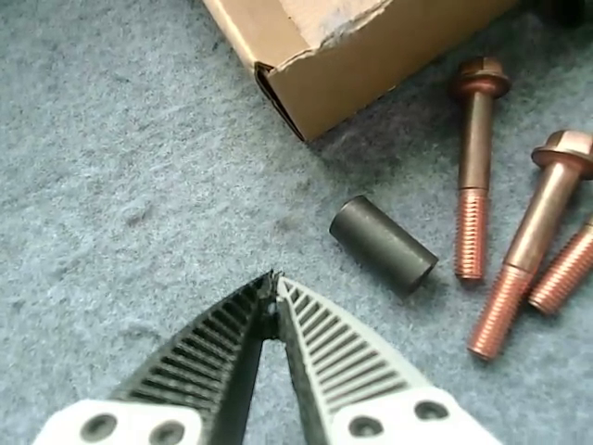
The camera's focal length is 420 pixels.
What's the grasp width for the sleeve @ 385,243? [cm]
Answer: 1.7 centimetres
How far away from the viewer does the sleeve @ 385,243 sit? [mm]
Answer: 135 millimetres
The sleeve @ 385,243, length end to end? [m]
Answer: 0.035 metres
